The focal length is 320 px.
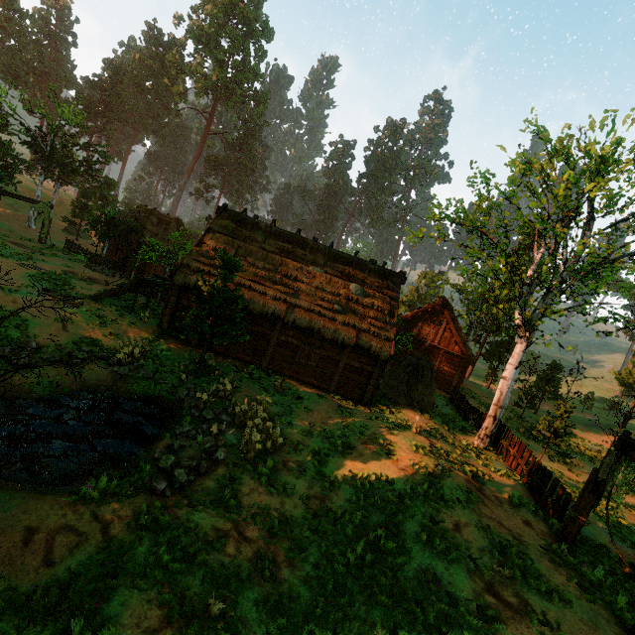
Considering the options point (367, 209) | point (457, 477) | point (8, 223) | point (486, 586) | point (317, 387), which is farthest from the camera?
point (367, 209)

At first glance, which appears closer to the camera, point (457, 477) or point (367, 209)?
point (457, 477)

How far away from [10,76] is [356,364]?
69157mm

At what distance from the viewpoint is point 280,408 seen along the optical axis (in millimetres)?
14820

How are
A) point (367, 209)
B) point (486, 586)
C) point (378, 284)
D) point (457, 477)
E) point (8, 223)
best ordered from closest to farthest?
point (486, 586) < point (457, 477) < point (378, 284) < point (8, 223) < point (367, 209)

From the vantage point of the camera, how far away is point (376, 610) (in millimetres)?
6773

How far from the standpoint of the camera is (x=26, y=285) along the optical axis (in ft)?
56.2

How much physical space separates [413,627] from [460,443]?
10497 mm

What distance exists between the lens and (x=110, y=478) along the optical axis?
8742mm

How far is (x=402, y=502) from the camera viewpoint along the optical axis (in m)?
9.58

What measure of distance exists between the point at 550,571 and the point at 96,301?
22764 mm

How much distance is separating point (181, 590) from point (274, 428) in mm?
7423

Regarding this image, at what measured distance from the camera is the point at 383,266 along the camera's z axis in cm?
2056

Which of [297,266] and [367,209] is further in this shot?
[367,209]

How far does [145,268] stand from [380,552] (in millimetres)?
26390

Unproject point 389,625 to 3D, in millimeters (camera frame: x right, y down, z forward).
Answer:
(1476, 6322, 6516)

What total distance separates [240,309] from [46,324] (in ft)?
28.4

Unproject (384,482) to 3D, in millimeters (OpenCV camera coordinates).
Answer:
(2202, 5431, 10438)

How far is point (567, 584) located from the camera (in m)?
7.68

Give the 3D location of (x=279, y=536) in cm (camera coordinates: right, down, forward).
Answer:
(-101, 580, 841)

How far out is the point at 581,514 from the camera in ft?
29.9

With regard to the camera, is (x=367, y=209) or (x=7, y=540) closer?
(x=7, y=540)

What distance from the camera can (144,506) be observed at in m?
7.56
